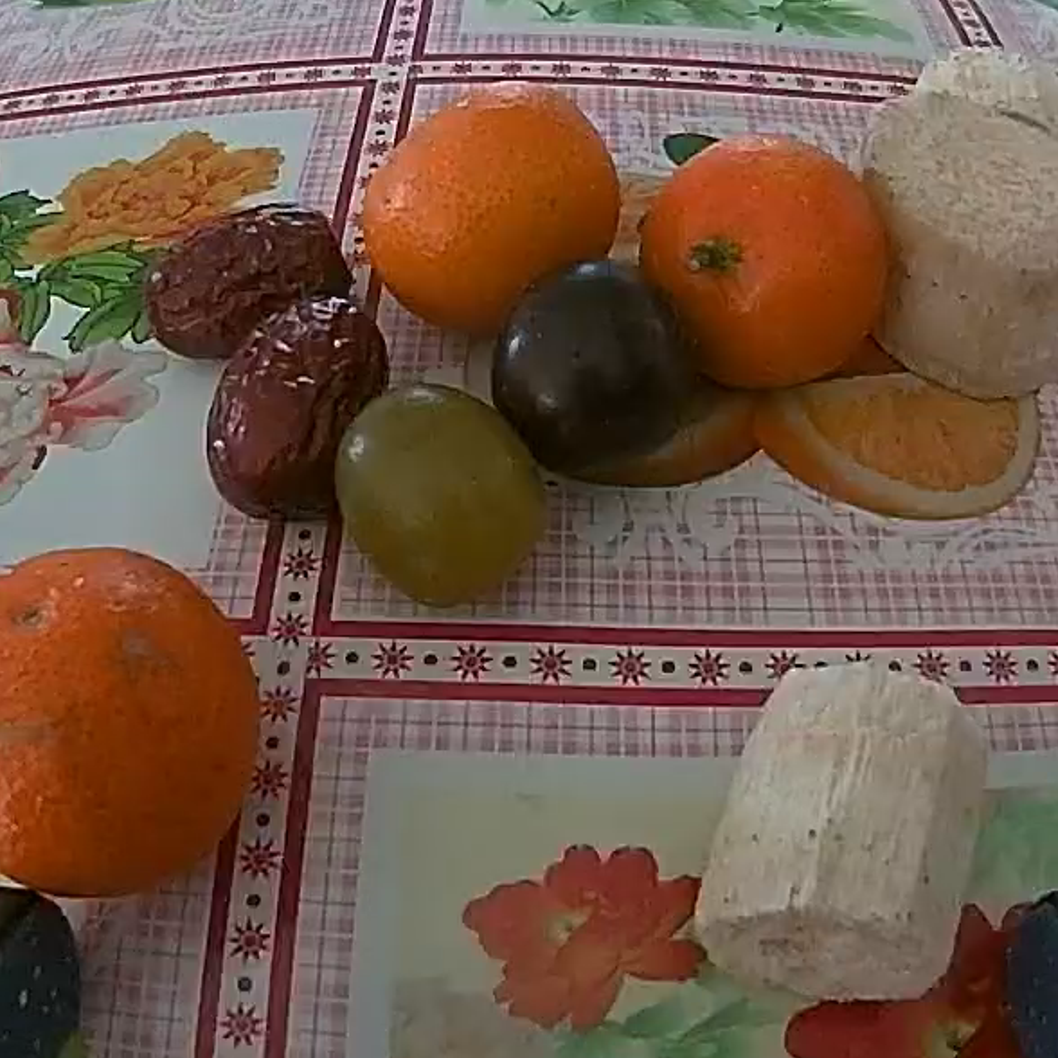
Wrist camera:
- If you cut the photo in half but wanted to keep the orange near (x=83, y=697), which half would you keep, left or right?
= left
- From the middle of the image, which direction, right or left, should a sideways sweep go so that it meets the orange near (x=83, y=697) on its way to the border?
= left
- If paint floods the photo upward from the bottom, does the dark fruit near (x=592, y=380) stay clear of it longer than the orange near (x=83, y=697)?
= yes
